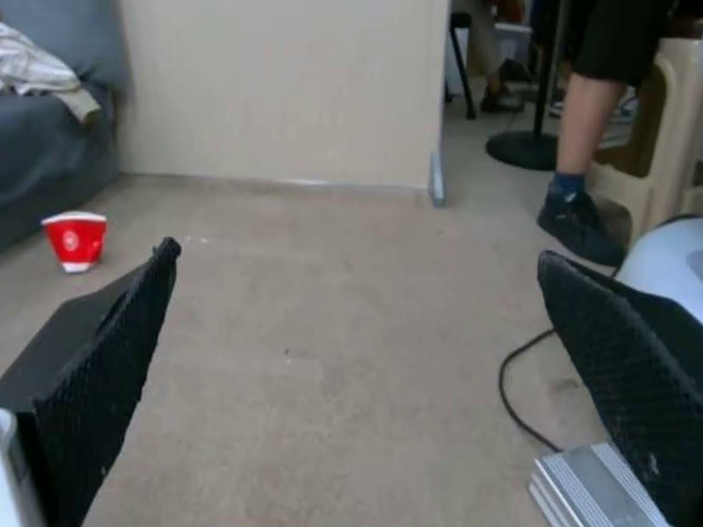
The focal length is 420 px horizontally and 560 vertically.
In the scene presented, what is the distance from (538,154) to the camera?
5.800ft

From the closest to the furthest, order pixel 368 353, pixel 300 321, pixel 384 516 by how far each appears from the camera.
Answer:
pixel 384 516, pixel 368 353, pixel 300 321

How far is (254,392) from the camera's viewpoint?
73.6 centimetres

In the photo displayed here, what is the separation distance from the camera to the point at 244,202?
1400 mm

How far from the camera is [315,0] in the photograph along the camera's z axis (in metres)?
1.368

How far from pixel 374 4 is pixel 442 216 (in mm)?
547

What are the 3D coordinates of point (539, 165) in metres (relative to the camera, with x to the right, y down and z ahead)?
(0.746, -0.290, 1.733)

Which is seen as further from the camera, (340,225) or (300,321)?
(340,225)

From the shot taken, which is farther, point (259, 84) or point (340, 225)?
point (259, 84)

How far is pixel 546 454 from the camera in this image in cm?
65.0

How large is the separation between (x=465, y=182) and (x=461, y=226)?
353mm

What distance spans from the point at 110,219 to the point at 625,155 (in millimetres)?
1535

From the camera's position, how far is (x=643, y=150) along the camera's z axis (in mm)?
1190

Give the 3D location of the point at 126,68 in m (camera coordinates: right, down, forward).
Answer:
(-0.789, -0.515, 1.458)

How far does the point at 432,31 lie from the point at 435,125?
8.80 inches

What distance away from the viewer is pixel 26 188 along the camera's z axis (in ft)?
3.636

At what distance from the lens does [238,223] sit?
1.278 metres

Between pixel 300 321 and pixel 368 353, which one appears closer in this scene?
pixel 368 353

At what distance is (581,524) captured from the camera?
20.15 inches

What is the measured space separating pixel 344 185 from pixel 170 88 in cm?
66.4

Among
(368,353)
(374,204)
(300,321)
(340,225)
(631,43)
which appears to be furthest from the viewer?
(374,204)

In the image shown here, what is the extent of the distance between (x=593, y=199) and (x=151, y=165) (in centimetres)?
148.1

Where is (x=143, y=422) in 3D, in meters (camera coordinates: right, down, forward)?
(-0.338, 0.195, 0.675)
